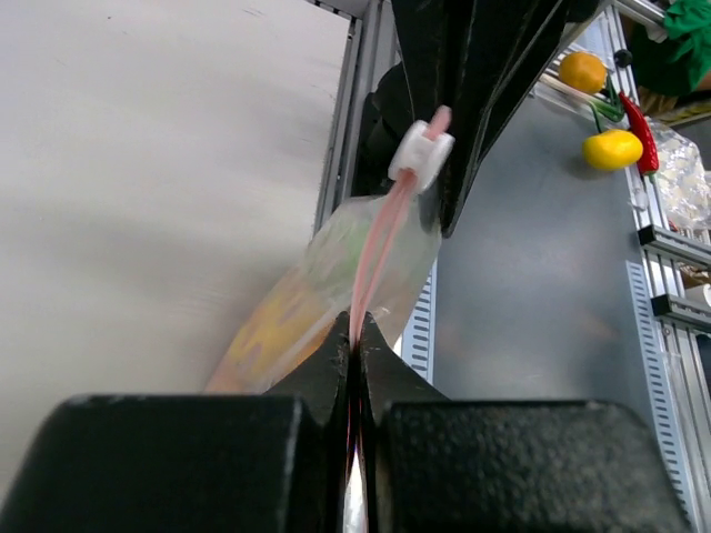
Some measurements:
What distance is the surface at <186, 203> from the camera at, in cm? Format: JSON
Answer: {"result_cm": 44.0}
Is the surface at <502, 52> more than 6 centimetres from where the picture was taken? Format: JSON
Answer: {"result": true}
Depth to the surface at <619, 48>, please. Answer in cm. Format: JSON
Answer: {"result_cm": 95.1}
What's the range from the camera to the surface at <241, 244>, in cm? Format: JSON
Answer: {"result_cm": 44.5}
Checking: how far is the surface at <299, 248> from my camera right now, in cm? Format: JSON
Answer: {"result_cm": 46.8}
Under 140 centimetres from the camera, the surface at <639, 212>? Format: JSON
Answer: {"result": true}
